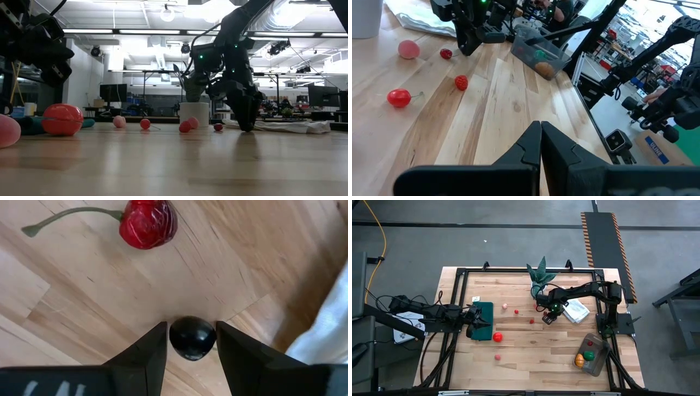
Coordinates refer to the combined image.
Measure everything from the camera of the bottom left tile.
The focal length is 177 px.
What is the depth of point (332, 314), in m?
0.090
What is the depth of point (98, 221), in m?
0.085
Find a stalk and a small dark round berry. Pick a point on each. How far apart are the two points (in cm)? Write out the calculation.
Stalk: at (115, 214), depth ≈ 8.1 cm
Small dark round berry: at (191, 337), depth ≈ 9.4 cm
Gap across the image ≈ 7.0 cm
Depth gap = 9.4 − 8.1 = 1.3 cm
Distance = √(gap across the image² + depth gap²) = √(7.0² + 1.3²) = 7.1 cm
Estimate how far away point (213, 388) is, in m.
0.144
